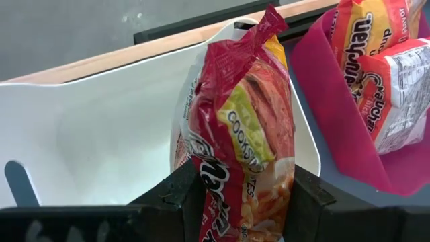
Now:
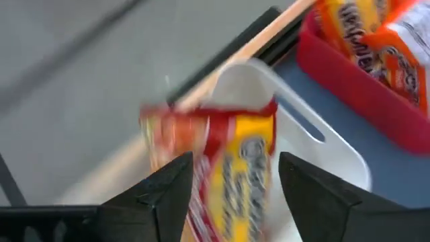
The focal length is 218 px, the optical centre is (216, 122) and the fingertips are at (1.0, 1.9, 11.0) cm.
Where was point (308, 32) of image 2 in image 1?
[321, 29]
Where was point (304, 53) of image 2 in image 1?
[303, 48]
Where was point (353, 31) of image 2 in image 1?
[355, 48]
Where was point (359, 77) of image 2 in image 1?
[340, 91]
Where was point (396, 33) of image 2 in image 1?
[389, 67]
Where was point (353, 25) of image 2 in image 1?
[359, 42]
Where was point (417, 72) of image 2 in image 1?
[384, 107]
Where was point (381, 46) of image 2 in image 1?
[370, 72]
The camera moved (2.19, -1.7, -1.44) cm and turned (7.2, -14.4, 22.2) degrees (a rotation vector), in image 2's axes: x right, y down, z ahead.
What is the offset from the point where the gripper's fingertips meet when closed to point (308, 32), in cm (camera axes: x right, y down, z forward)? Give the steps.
Match in image 1: (321, 29)
Lens distortion: small
With the camera's turn undone = (321, 29) rotated by (-7.2, 14.4, -22.2) degrees = (344, 3)
Shift in x = 344 - 308 = 36 px
Pixels from centre = 344 - 216 = 128 px
Depth = (focal length * move right - pixels from centre * move ahead) / shift = (218 * 2.19 - 128 * (-1.44)) / 36 = (477.42 - (-184.32)) / 36 = 661.74 / 36 = 18.4 cm
Right of the camera = (x - centre x) * depth / focal length = (308 - 216) * 18.4 / 218 = 7.8 cm
Down from the camera = (y - centre y) * depth / focal length = (32 - 122) * 18.4 / 218 = -7.6 cm
Offset = (right, down, depth) - fingertips = (7.8, -7.6, 18.4) - (1.0, 1.9, 11.0) = (6.8, -9.5, 7.4) cm
Would the fingertips close on that exact spot? no
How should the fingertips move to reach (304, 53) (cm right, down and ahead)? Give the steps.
Match in image 1: (303, 48)
Lens distortion: small
With the camera's turn undone = (303, 48) rotated by (-7.2, 14.4, -22.2) degrees = (333, 30)
Shift in x = 333 - 304 = 29 px
Pixels from centre = 333 - 216 = 117 px
Depth = (focal length * move right - pixels from centre * move ahead) / shift = (218 * 2.19 - 117 * (-1.44)) / 29 = (477.42 - (-168.48)) / 29 = 645.9 / 29 = 22.3 cm
Right of the camera = (x - centre x) * depth / focal length = (304 - 216) * 22.3 / 218 = 9.0 cm
Down from the camera = (y - centre y) * depth / focal length = (53 - 122) * 22.3 / 218 = -7.1 cm
Offset = (right, down, depth) - fingertips = (9.0, -7.1, 22.3) - (1.0, 1.9, 11.0) = (8.0, -9.0, 11.3) cm
Would the fingertips close on that exact spot? no
